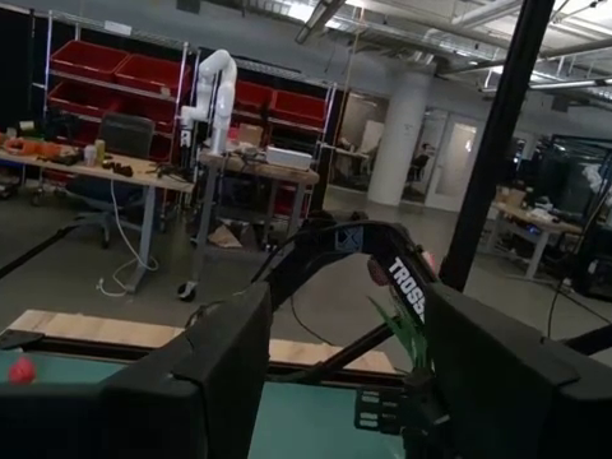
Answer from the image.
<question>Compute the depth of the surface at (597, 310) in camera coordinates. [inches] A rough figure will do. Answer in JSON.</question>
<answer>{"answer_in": 179}</answer>
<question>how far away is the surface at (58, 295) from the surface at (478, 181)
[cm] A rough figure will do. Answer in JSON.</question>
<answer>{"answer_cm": 271}</answer>
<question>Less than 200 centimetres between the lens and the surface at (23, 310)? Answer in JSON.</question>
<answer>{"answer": false}</answer>
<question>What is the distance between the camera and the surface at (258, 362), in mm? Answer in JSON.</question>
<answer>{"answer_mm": 90}</answer>
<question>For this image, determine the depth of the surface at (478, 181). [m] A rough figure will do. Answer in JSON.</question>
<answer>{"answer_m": 0.68}</answer>
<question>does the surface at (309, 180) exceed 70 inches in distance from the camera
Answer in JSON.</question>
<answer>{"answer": true}</answer>
